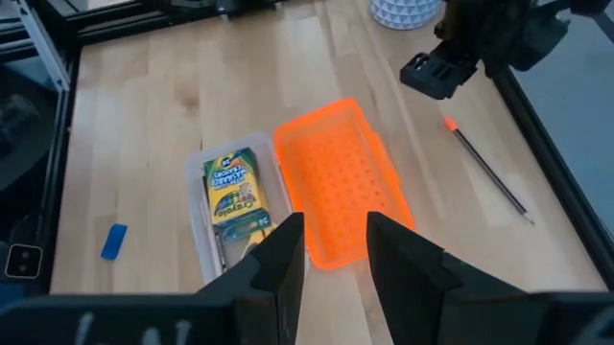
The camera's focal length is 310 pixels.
- left/right shift for the yellow-green crayon box at (230, 192): Left by 11 cm.
- fingertip plane to the yellow-green crayon box at (230, 192): 29 cm.
